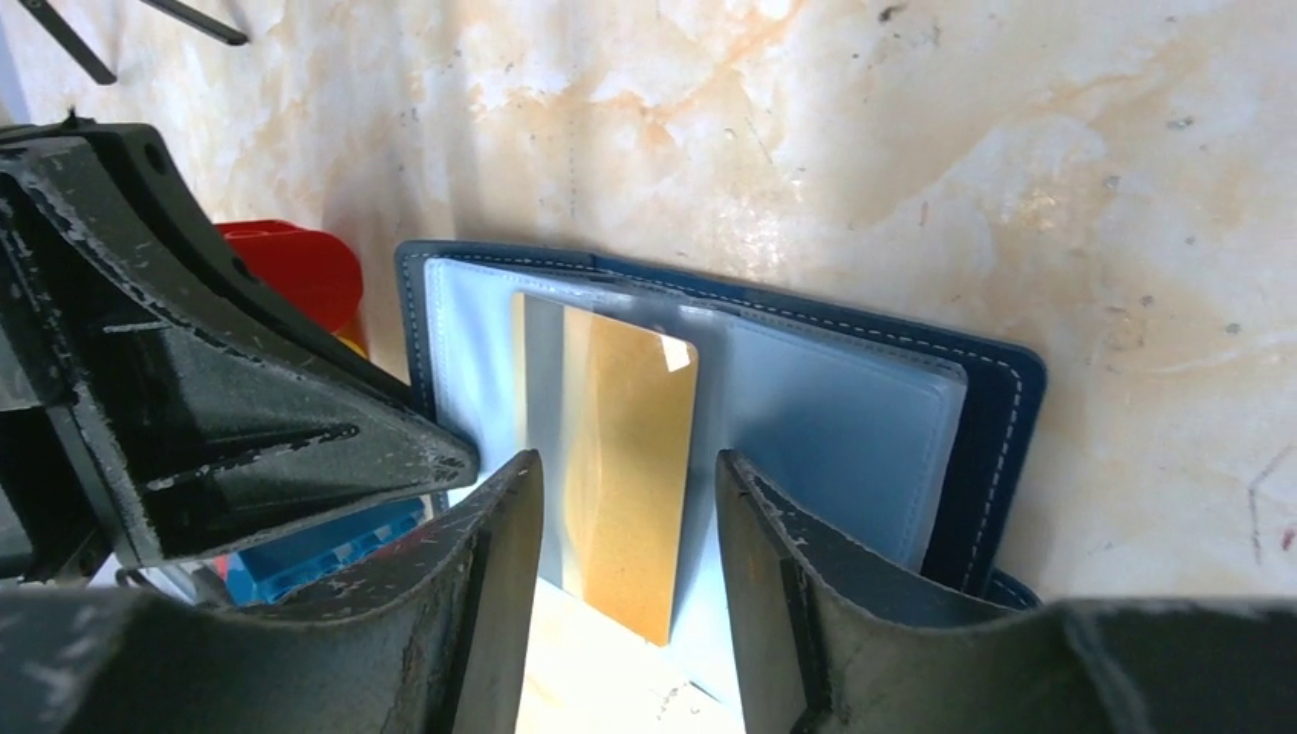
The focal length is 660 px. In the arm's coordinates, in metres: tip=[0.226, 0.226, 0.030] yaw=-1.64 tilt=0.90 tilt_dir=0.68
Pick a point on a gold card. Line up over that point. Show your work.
Gold card: pixel (606, 383)
Spot straight below the gripper: (646, 455)
Offset right in the picture ≈ -0.011 m
Offset up in the picture ≈ 0.015 m
Picture right, in the arm's axes = (cos(yaw), sin(yaw)) = (cos(-1.64), sin(-1.64)) = (-0.069, -0.998)
Picture up, in the arm's axes = (-sin(yaw), cos(yaw)) = (0.998, -0.069)
Move = offset right × picture right + offset up × picture up = -0.011 × (-0.069, -0.998) + 0.015 × (0.998, -0.069) = (0.016, 0.010) m
Goal = tip + move = (0.226, 0.226) + (0.016, 0.010) = (0.242, 0.236) m
Distance to move = √(0.016² + 0.010²) = 0.019 m
Lined up before the move (within 0.02 m)? 0.019 < 0.02, so yes
